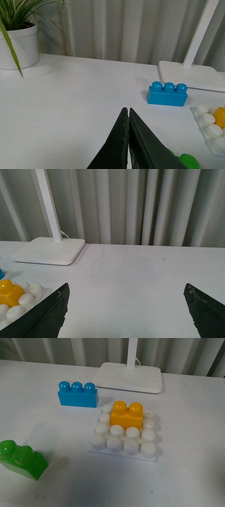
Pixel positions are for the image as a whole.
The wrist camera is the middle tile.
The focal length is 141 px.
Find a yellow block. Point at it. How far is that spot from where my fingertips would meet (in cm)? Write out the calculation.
Where the fingertips would meet: pixel (123, 286), depth ≈ 10.0 cm
Yellow block: pixel (8, 292), depth ≈ 25.8 cm
Ahead = object depth - fingertip depth = 25.8 - 10.0 = 15.8 cm
Right of the fingertips ≈ -20.2 cm
Down from the fingertips ≈ 4.7 cm
Distance = √(ahead² + right² + down²) = √(15.8² + (-20.2)² + 4.7²) = 26.1 cm
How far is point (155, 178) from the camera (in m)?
0.44
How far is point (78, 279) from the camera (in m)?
0.37
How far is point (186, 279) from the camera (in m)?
0.36
